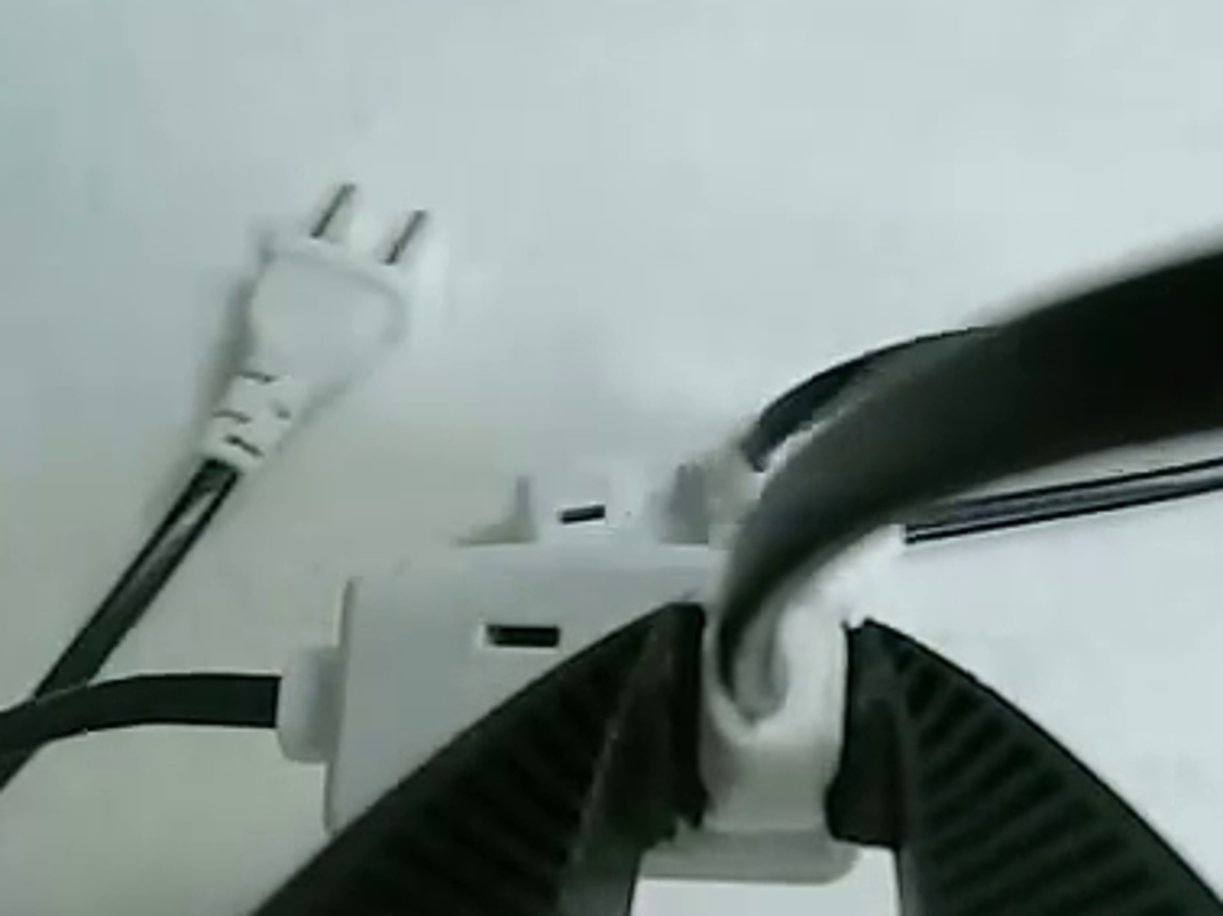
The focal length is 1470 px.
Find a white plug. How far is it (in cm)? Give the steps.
Pixel: (334, 309)
Edges: (248, 313), (383, 358)
Span in the image = √((383 - 248)² + (358 - 313)²) = 142 px
True span ≈ 2.3 cm
Distance = focal length × true span / span in the image = 1470 × 2.3 / 142 = 23.8 cm
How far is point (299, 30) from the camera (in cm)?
25.0
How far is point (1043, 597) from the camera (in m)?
0.231
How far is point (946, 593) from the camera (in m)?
0.230
